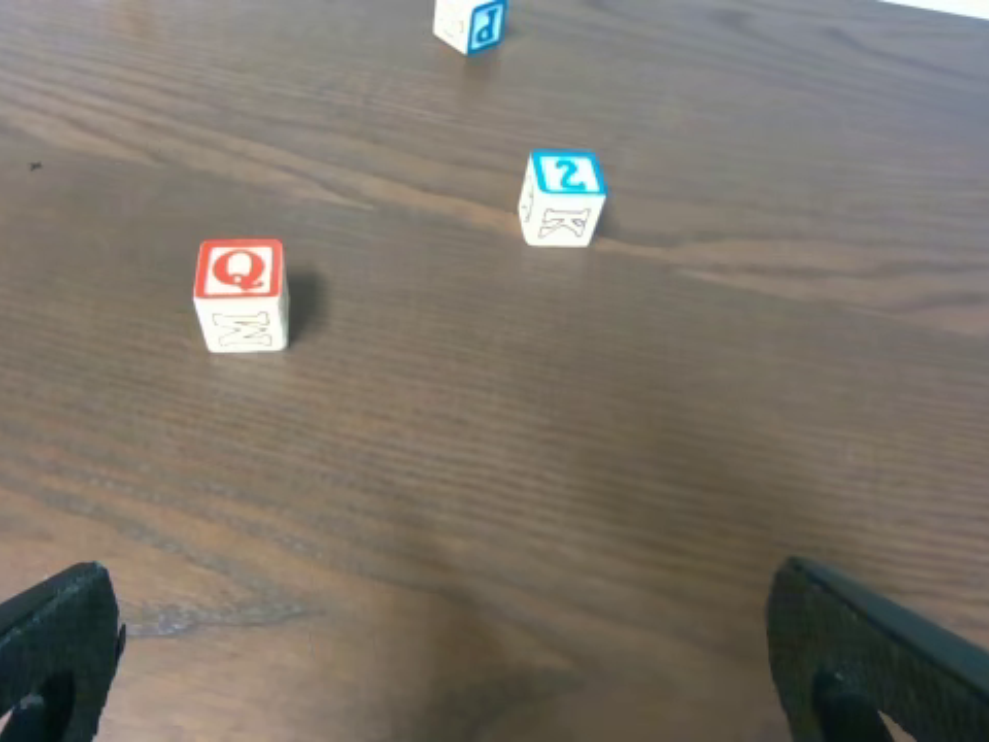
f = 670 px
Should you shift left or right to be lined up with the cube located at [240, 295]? left
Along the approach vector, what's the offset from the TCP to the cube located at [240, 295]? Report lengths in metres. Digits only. 0.151
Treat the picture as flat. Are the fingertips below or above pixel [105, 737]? above
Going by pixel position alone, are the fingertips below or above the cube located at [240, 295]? below
